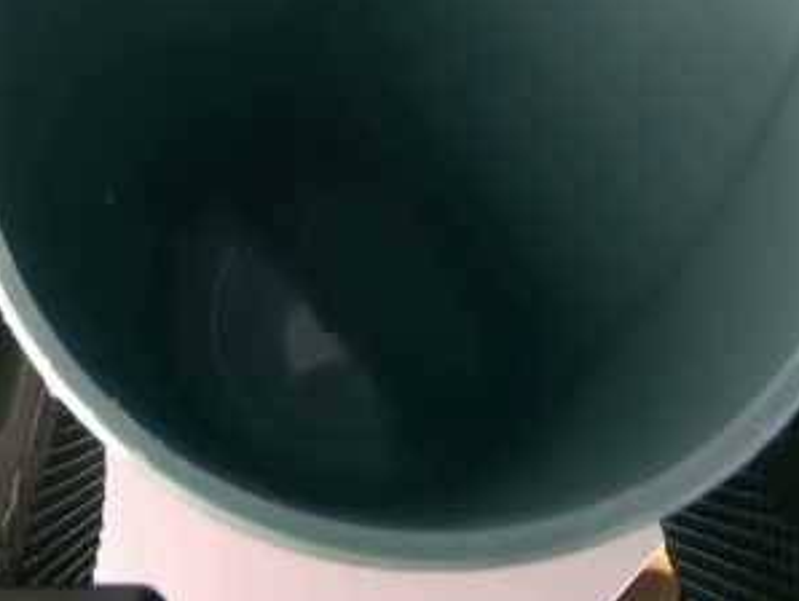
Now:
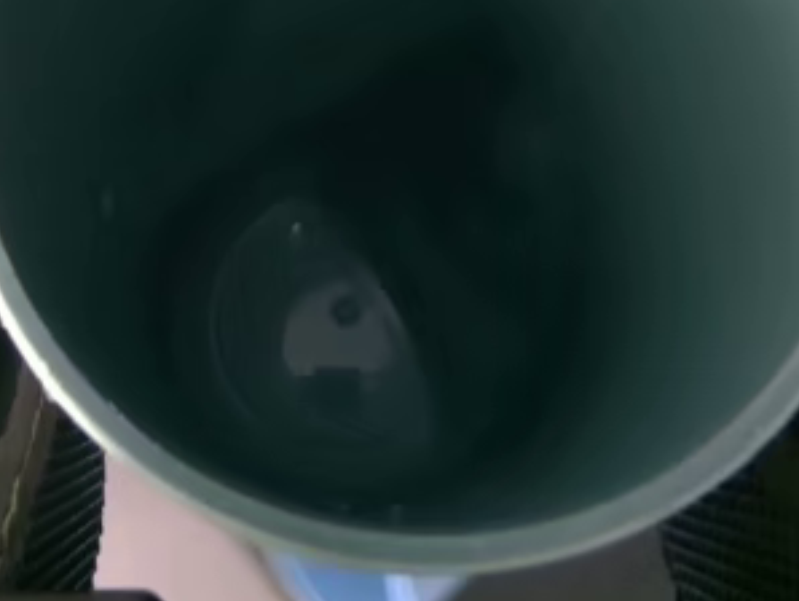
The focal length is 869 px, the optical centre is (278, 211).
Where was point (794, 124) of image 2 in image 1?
on the gripper
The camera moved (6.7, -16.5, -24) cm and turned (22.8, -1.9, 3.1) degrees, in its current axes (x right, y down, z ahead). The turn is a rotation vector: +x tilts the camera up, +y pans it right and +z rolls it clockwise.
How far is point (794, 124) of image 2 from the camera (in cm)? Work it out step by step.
Same point in image 1: it moves with the camera, so can't triangulate
Estimated depth: about 7.7 cm
